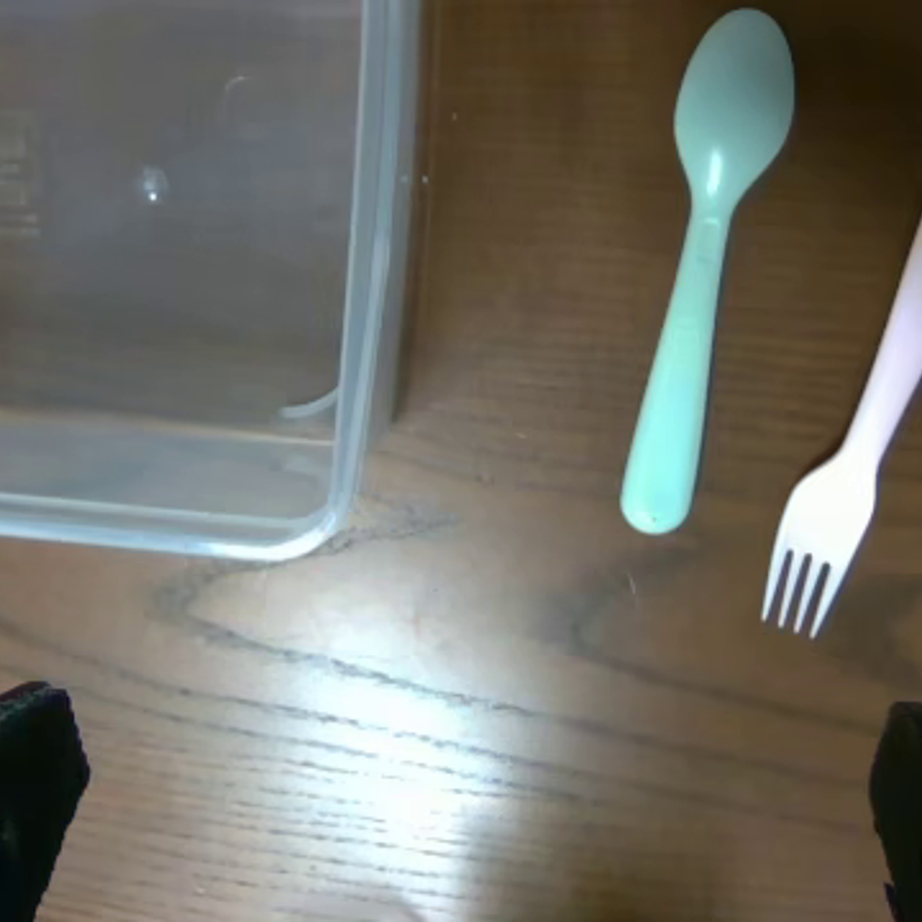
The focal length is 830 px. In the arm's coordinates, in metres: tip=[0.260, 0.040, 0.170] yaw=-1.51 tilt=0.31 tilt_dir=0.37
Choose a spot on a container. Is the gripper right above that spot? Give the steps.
Container: pixel (29, 226)
Going straight down, the gripper lands at: (522, 490)
Offset right in the image ~ -0.167 m
Offset up in the image ~ 0.087 m
Image right, in the arm's axes = (cos(yaw), sin(yaw)) = (cos(-1.51), sin(-1.51)) = (0.061, -0.998)
Image up, in the arm's axes = (-sin(yaw), cos(yaw)) = (0.998, 0.061)
Move = offset right * image right + offset up * image up = -0.167 * (0.061, -0.998) + 0.087 * (0.998, 0.061) = (0.077, 0.172) m
Goal = tip + move = (0.260, 0.040) + (0.077, 0.172) = (0.337, 0.212) m
Length of the move = sqrt(0.077**2 + 0.172**2) = 0.188 m
Lined up (within 0.02 m)? 0.188 >= 0.02, so no
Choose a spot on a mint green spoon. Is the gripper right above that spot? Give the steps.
Mint green spoon: pixel (736, 103)
Going straight down, the gripper lands at: (522, 490)
Offset right in the image ~ 0.061 m
Offset up in the image ~ 0.117 m
Image right, in the arm's axes = (cos(yaw), sin(yaw)) = (cos(-1.51), sin(-1.51)) = (0.061, -0.998)
Image up, in the arm's axes = (-sin(yaw), cos(yaw)) = (0.998, 0.061)
Move = offset right * image right + offset up * image up = 0.061 * (0.061, -0.998) + 0.117 * (0.998, 0.061) = (0.120, -0.054) m
Goal = tip + move = (0.260, 0.040) + (0.120, -0.054) = (0.380, -0.014) m
Length of the move = sqrt(0.120**2 + (-0.054)**2) = 0.132 m
Lined up (within 0.02 m)? 0.132 >= 0.02, so no
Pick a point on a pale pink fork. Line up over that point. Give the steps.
Pale pink fork: pixel (820, 526)
Going straight down, the gripper lands at: (522, 490)
Offset right in the image ~ 0.095 m
Offset up in the image ~ -0.009 m
Image right, in the arm's axes = (cos(yaw), sin(yaw)) = (cos(-1.51), sin(-1.51)) = (0.061, -0.998)
Image up, in the arm's axes = (-sin(yaw), cos(yaw)) = (0.998, 0.061)
Move = offset right * image right + offset up * image up = 0.095 * (0.061, -0.998) + (-0.009) * (0.998, 0.061) = (-0.003, -0.095) m
Goal = tip + move = (0.260, 0.040) + (-0.003, -0.095) = (0.257, -0.055) m
Length of the move = sqrt((-0.003)**2 + (-0.095)**2) = 0.095 m
Lined up to begin with (within 0.02 m)? 0.095 >= 0.02, so no
